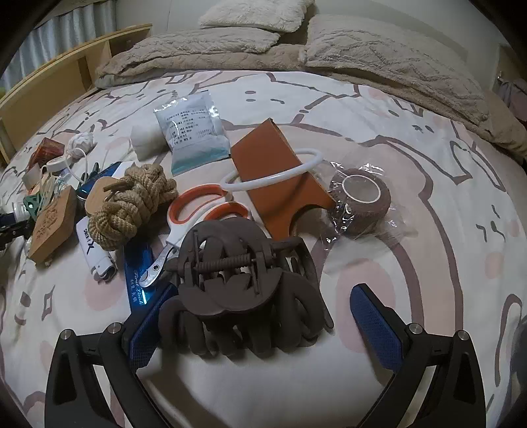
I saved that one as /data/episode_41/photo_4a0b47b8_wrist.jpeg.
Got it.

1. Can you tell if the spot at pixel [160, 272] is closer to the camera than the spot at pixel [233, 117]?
yes
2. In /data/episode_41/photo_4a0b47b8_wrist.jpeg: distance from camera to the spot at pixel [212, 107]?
191mm
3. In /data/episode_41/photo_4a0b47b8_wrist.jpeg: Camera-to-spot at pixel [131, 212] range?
108mm
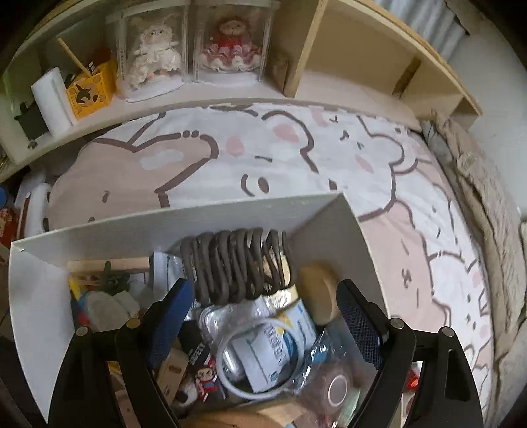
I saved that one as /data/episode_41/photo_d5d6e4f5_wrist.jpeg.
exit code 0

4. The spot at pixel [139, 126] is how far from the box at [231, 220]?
272mm
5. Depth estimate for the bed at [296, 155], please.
315mm
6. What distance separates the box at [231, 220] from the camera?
159mm
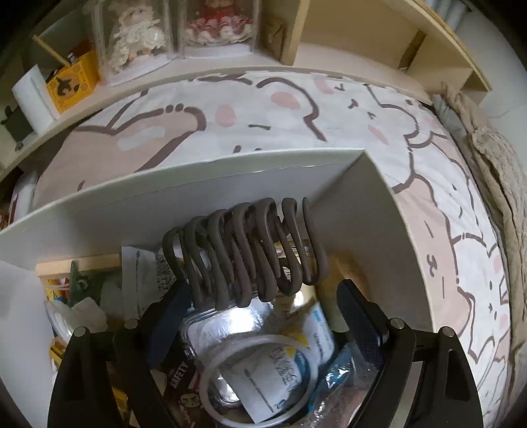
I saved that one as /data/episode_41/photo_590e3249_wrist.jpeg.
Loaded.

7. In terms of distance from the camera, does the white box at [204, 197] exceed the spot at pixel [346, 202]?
no
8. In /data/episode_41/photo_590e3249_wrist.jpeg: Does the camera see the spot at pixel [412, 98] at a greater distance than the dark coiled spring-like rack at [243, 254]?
yes
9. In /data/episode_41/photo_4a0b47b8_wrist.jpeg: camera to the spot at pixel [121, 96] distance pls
406mm
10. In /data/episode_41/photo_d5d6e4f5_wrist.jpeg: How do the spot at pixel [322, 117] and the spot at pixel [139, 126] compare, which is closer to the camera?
the spot at pixel [139, 126]
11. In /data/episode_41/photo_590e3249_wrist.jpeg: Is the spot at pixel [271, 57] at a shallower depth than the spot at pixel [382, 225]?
no
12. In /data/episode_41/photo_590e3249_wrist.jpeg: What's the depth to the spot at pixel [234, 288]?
109mm
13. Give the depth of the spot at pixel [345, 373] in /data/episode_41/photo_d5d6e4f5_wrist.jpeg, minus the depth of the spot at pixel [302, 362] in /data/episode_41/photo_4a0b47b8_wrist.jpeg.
51mm
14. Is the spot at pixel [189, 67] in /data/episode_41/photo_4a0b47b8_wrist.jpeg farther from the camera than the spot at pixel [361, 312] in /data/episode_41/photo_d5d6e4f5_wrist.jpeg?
yes
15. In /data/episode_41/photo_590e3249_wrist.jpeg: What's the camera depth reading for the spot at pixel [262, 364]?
106mm
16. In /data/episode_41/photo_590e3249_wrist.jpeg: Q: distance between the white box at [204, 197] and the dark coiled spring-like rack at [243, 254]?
37mm
